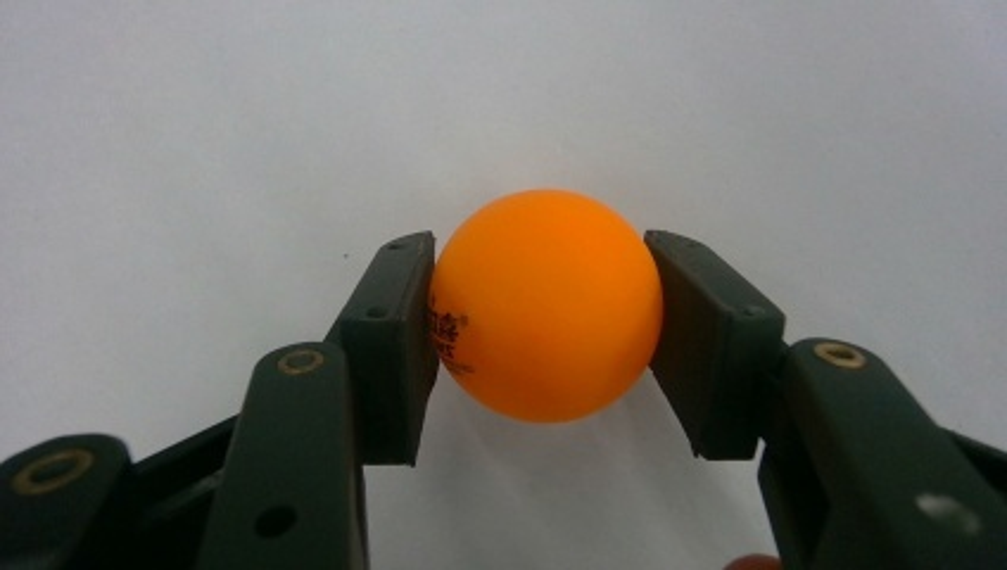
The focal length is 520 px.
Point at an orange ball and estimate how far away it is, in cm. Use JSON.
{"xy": [547, 309], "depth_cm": 8.2}
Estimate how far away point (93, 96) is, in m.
0.14
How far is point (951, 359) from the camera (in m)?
0.12
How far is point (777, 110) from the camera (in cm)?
12.6
